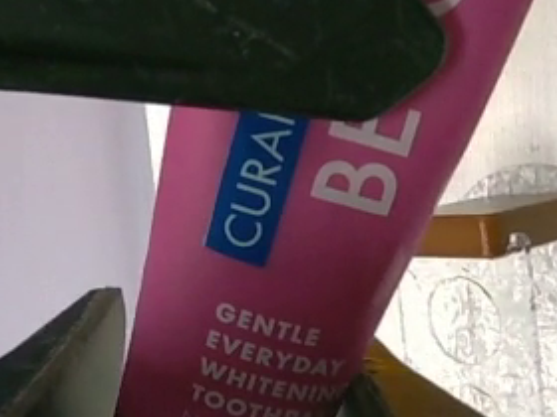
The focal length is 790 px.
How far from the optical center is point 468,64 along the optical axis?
84 millimetres

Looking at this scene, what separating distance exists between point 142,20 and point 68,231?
25.40 inches

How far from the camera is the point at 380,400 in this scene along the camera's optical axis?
0.092 metres

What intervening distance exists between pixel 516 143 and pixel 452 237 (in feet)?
0.303

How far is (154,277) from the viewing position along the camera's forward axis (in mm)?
99

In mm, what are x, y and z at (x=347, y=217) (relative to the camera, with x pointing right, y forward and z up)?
(8, 89, -1)

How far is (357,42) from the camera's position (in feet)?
0.259

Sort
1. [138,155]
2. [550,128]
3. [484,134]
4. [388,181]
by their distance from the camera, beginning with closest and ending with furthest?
[388,181] → [550,128] → [484,134] → [138,155]

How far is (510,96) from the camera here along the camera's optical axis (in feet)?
1.327

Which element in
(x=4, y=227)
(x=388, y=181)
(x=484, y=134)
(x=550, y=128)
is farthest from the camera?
(x=4, y=227)

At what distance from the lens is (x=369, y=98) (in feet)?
0.266

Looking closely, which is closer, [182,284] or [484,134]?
[182,284]

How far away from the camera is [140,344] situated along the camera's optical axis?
0.101 metres

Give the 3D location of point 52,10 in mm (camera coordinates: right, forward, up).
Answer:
(-22, 74, 19)

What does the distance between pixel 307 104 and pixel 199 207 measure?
0.063 ft

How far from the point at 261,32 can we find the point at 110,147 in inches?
26.12

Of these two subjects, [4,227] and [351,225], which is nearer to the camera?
[351,225]

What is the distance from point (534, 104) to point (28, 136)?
44.0cm

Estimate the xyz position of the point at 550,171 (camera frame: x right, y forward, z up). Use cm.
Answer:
(13.3, 39.1, 1.8)

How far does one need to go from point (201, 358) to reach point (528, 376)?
1.173 feet

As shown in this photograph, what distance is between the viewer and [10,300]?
66.2 centimetres

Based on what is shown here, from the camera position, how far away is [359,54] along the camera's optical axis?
0.079 meters
